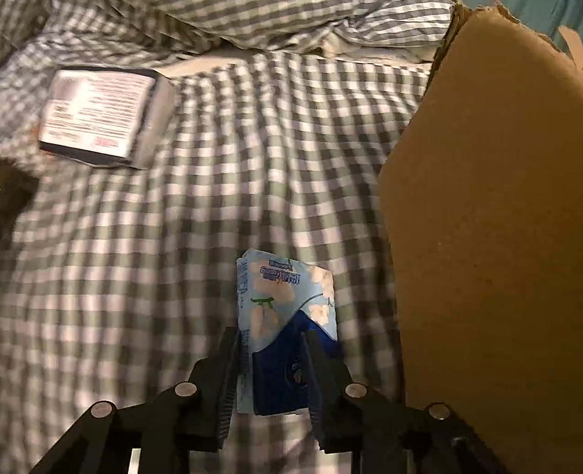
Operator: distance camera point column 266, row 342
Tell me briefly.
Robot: Looks like 11.3cm.
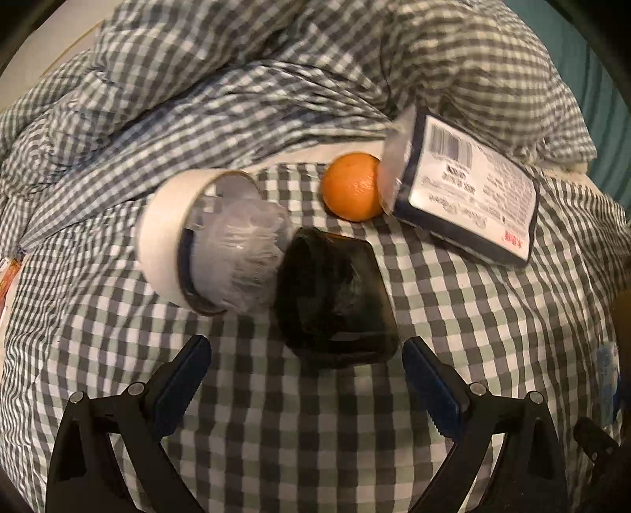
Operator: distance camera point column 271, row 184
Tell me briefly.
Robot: Looks like 20.3cm.
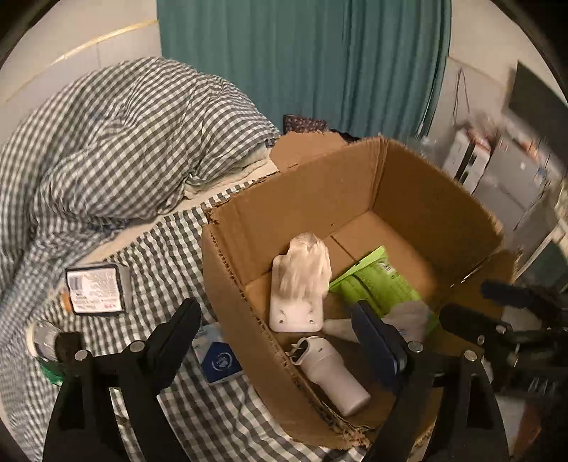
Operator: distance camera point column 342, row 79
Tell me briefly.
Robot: Looks like 158.7cm.
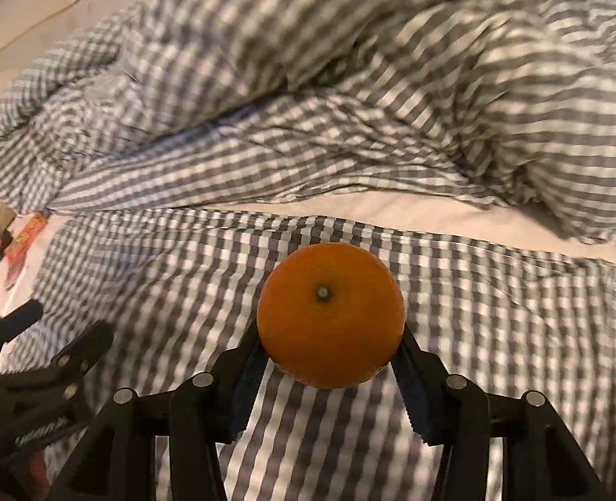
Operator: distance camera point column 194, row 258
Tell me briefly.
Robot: Looks like 27.5cm.
